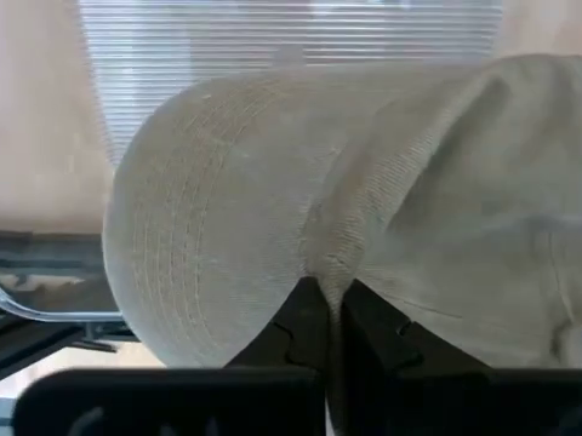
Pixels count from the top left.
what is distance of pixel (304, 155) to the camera Roughly 11.5 centimetres.
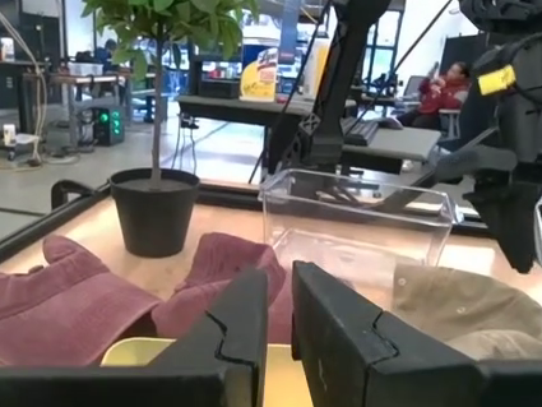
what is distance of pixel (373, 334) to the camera Roughly 6.8 centimetres.
